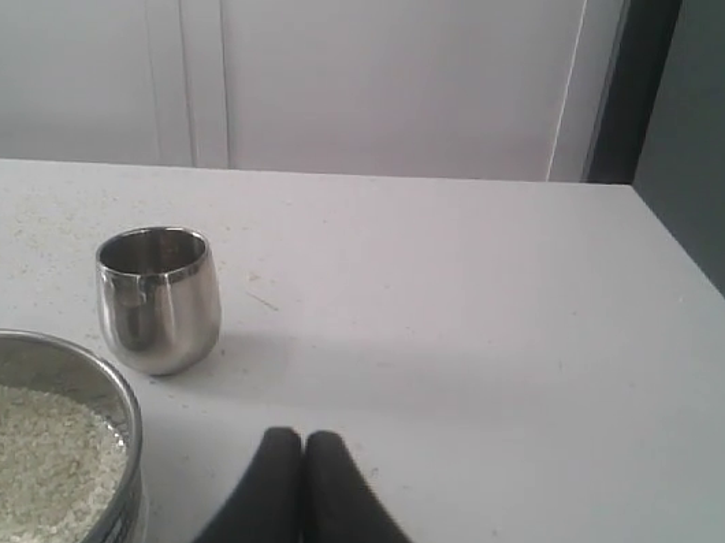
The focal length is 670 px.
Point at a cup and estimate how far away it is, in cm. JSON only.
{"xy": [156, 300], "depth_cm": 38.4}
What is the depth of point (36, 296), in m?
0.51
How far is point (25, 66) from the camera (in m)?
1.06
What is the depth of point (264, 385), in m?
0.41
